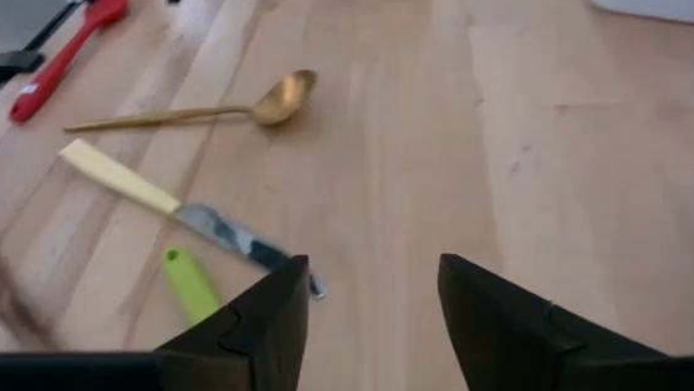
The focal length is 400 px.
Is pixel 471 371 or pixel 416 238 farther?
pixel 416 238

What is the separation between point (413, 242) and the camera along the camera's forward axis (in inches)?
8.35

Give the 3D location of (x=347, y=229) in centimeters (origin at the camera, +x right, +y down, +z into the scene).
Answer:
(0.0, 1.9, 22.2)

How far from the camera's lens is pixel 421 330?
18.4cm

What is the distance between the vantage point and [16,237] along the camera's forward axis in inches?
9.62

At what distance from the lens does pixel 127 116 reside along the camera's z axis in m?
0.301

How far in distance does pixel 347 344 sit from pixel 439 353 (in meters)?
0.041

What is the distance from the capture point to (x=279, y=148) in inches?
10.49

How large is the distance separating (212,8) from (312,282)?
0.325 metres

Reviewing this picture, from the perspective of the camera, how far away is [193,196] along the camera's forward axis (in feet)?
0.817

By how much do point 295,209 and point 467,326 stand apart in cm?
15.7

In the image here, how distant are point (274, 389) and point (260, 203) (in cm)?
17.6

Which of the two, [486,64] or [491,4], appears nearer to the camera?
[486,64]

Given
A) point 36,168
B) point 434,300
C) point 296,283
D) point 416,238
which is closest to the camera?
point 296,283

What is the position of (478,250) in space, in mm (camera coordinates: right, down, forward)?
(66, 28, 205)

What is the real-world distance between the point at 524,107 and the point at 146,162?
0.838 feet

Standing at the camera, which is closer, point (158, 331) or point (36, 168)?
point (158, 331)

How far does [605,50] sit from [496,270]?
20.1cm

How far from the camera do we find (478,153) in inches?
9.65

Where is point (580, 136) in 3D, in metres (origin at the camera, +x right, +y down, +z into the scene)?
(0.139, -0.035, 0.245)

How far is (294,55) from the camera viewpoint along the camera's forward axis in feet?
1.090

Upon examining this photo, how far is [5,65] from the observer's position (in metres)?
0.363

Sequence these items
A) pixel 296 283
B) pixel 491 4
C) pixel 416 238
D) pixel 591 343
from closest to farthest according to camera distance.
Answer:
1. pixel 591 343
2. pixel 296 283
3. pixel 416 238
4. pixel 491 4
